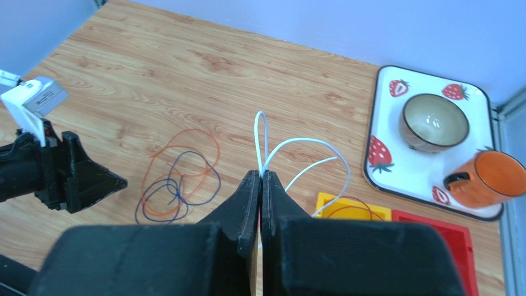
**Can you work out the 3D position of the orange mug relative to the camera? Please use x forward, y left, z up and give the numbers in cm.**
(46.8, -40.5, -6.3)

